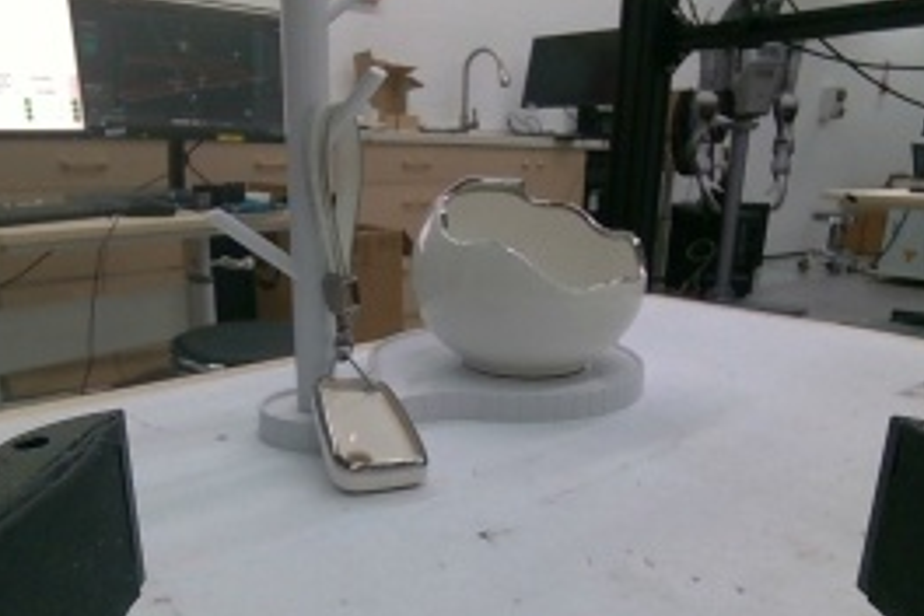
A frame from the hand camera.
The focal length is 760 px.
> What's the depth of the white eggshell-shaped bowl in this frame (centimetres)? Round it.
39 cm.
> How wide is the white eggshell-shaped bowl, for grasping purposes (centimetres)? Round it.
I'd put it at 12 cm.
